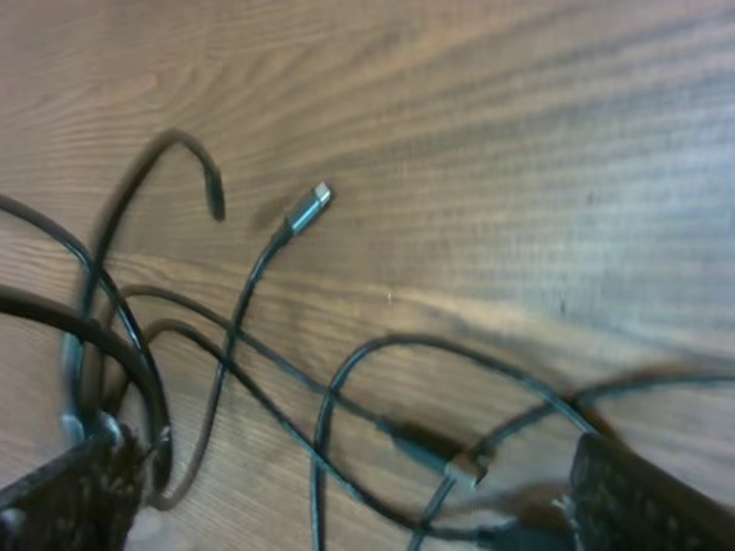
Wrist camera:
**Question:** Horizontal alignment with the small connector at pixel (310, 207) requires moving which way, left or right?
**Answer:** Should be left.

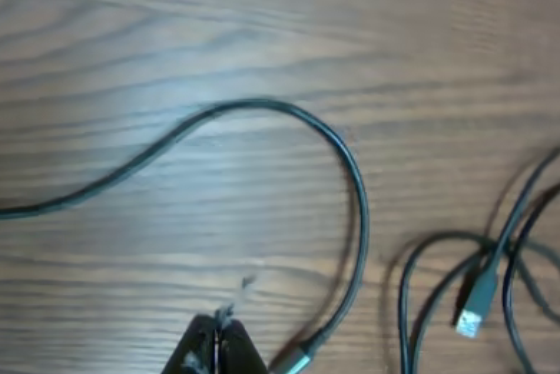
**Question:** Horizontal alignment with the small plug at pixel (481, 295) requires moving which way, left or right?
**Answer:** Should be right.

